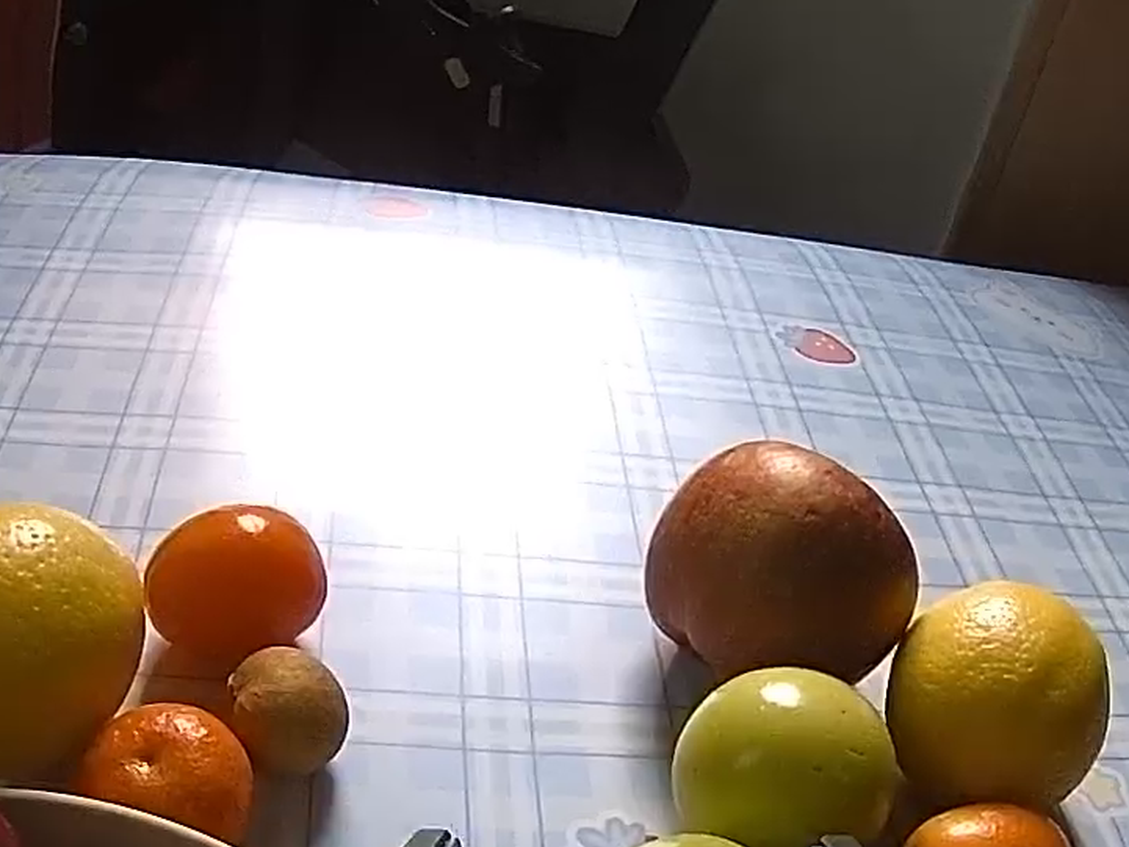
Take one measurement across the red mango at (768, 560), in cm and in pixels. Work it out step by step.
Physical size ≈ 6.5 cm
Edges: (646, 557), (918, 564)
Size in the image = sqrt((918 - 646)^2 + (564 - 557)^2) = 272 px
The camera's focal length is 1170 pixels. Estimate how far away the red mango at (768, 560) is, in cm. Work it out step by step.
Depth = focal length * physical size / size in the image = 1170 * 6.5 / 272 = 28.0 cm
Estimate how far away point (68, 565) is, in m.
0.216
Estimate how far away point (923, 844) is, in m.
0.240
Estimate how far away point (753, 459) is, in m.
0.275
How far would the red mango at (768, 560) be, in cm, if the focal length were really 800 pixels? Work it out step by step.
Depth = focal length * physical size / size in the image = 800 * 6.5 / 272 = 19.1 cm
